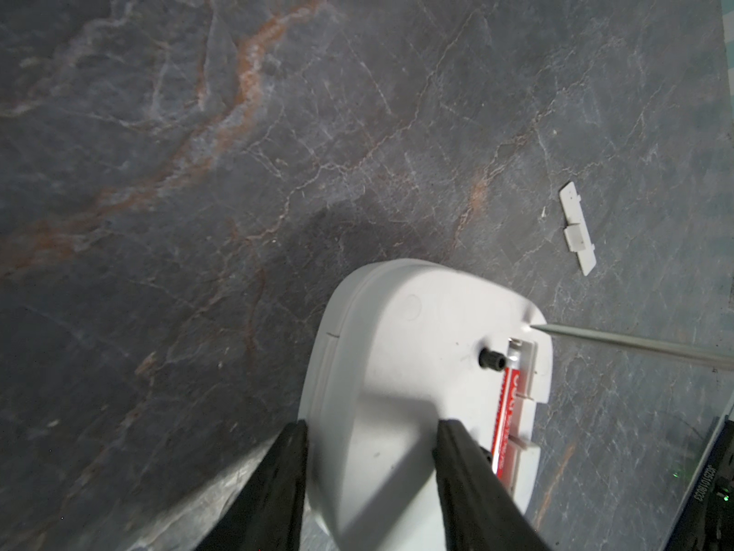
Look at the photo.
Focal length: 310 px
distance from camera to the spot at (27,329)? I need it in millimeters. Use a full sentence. Measured from the camera, the spot at (27,329) is 80 millimeters away.
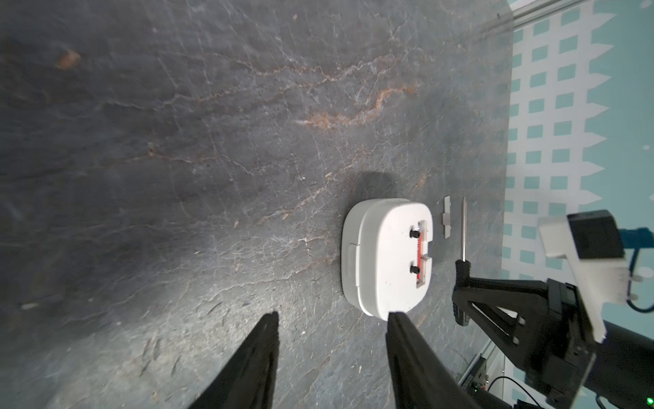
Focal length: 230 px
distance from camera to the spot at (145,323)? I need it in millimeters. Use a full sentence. Measured from the camera, the spot at (145,323) is 109 millimeters away.
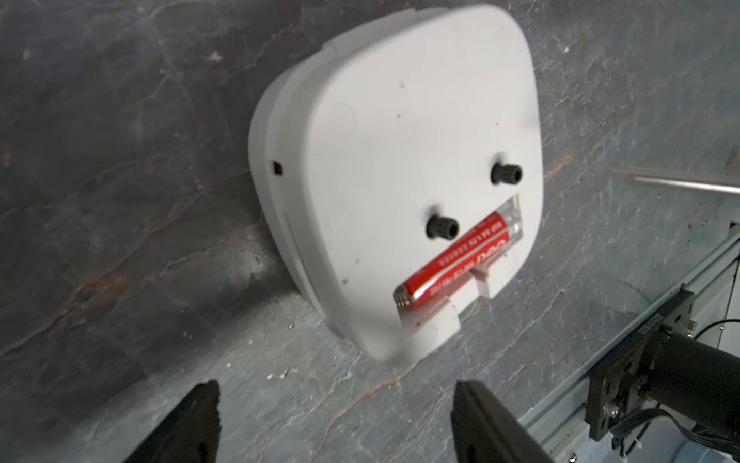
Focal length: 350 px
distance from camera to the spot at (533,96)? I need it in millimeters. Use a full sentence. Measured from the camera, the spot at (533,96) is 123 millimeters away.
